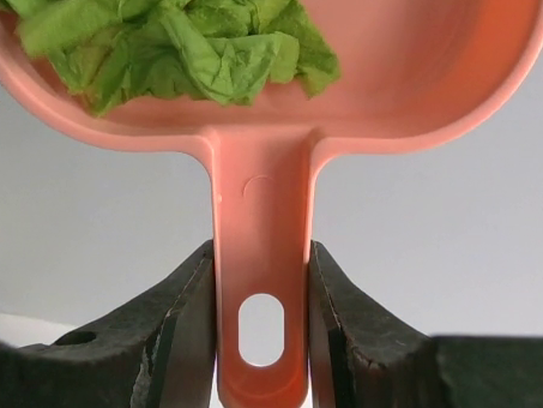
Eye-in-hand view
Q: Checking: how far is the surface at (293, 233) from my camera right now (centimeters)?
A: The depth is 13 centimeters.
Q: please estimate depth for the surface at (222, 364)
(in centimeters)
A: I'd say 13 centimeters.
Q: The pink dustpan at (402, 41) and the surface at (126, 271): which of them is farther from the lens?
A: The surface at (126, 271), by depth.
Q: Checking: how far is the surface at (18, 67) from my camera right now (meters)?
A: Maybe 0.11 meters.
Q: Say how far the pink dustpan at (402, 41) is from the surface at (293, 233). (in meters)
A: Roughly 0.07 meters.
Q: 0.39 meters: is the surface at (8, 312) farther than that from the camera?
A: Yes
